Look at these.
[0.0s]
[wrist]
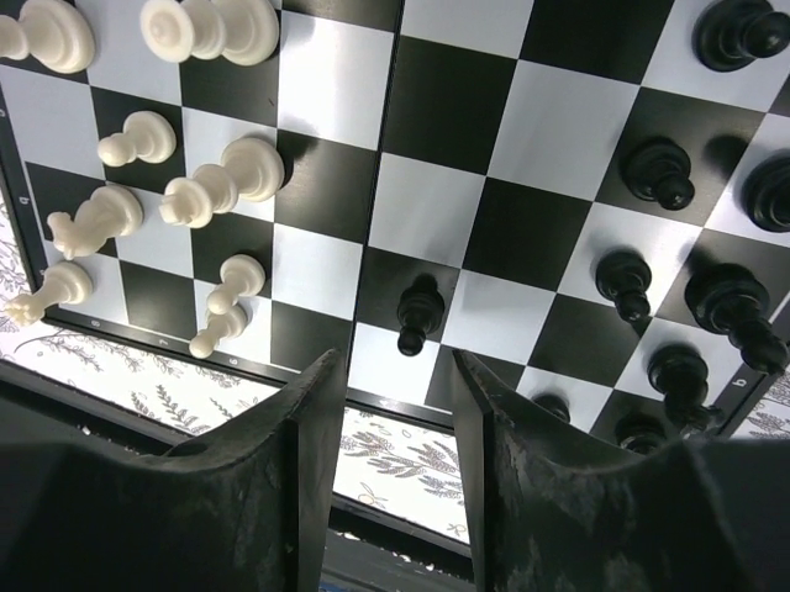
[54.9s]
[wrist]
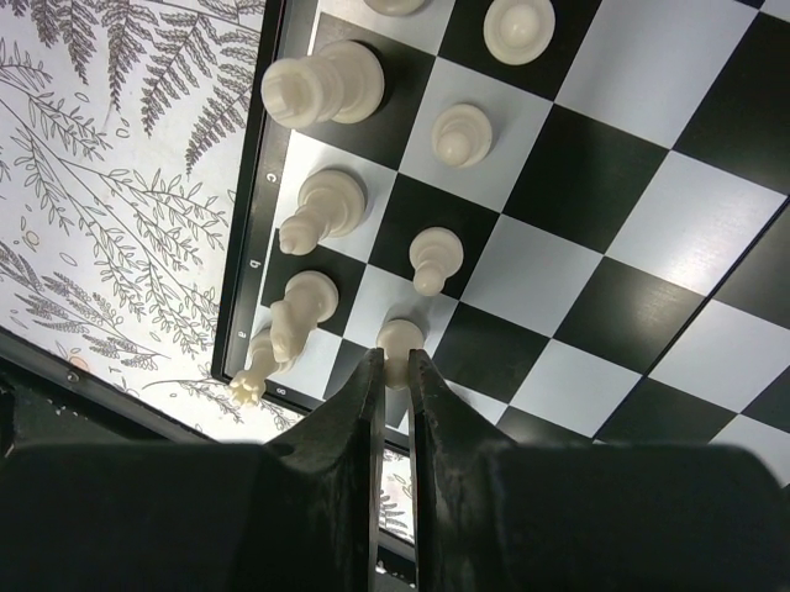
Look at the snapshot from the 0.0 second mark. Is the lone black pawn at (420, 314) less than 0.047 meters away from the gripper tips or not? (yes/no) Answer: yes
